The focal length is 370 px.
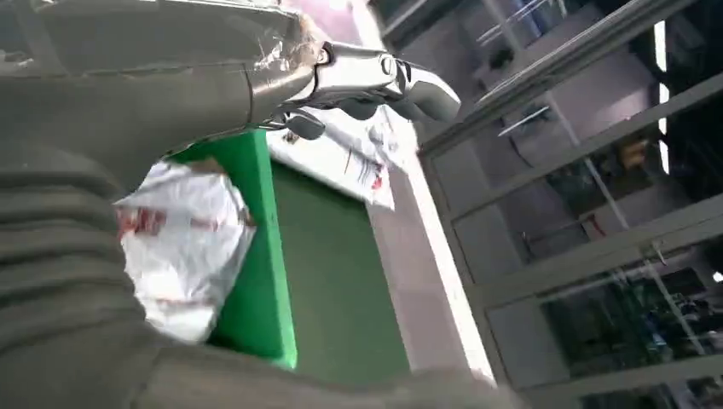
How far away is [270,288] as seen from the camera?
0.327 m

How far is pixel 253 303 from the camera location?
1.083ft
